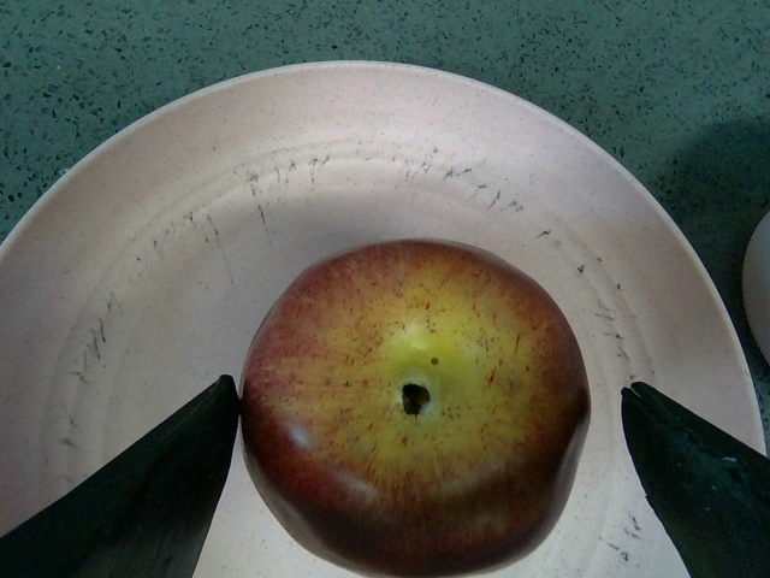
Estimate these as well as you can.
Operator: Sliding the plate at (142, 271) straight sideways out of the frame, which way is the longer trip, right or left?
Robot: Right.
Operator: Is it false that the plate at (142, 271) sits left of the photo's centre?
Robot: No.
